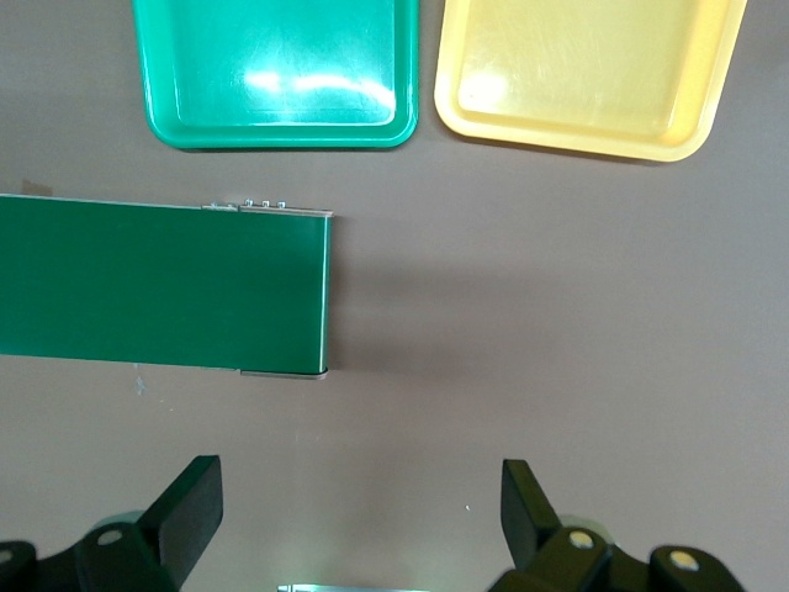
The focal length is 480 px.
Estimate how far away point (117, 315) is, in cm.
43.8
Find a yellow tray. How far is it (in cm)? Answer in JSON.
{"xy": [607, 77], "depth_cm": 45.8}
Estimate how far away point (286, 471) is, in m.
0.564
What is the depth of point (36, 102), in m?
0.458
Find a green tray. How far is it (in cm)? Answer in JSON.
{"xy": [242, 73], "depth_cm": 45.3}
